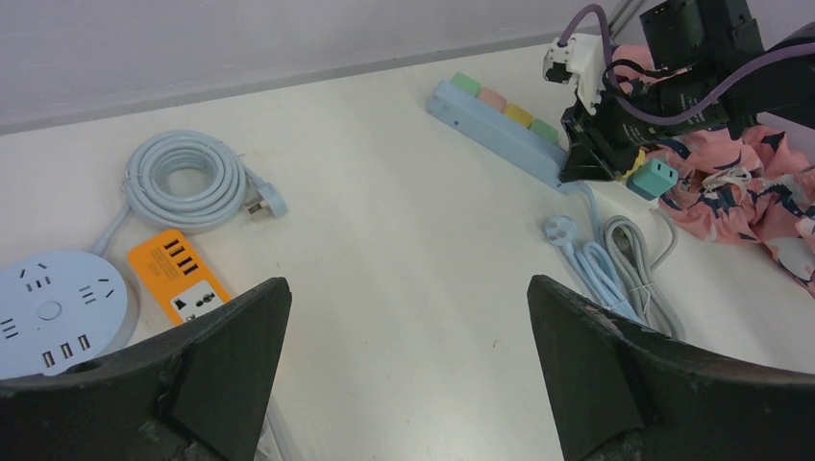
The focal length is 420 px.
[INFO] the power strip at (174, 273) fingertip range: 30.4 cm
